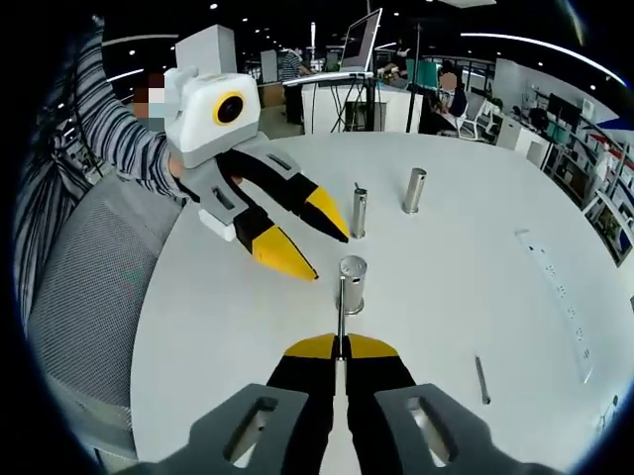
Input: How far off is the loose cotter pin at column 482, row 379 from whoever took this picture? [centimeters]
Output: 12.4 cm.
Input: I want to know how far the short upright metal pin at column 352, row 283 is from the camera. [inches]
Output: 5.7 in.
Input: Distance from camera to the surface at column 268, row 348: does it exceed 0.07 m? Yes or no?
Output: Yes.
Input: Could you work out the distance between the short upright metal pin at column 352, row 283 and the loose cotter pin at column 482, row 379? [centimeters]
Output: 16.2 cm.
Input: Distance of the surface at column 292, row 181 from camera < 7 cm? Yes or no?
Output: No.
